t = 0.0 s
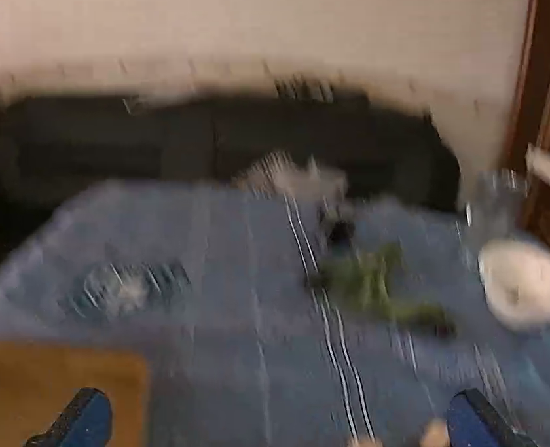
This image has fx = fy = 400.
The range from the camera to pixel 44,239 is 0.522 m.
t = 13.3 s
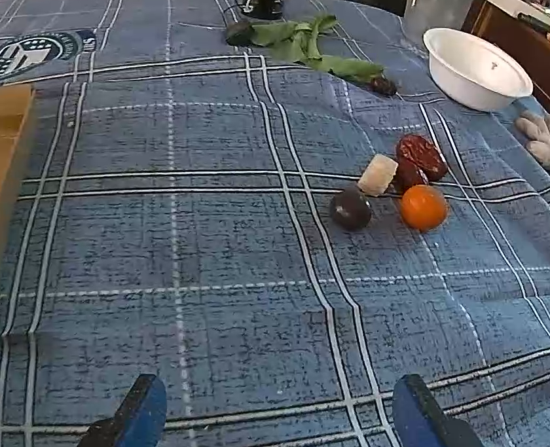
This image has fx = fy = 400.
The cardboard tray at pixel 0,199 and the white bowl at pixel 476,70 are 0.549 m apart.
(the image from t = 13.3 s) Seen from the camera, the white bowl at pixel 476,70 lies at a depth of 0.475 m.
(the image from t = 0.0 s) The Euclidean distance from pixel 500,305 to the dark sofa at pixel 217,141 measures 1.113 m.
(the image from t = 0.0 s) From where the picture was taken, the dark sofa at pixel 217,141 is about 1.372 m away.
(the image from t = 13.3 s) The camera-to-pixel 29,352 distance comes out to 0.151 m.
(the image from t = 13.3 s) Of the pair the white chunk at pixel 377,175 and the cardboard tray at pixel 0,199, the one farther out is the white chunk.
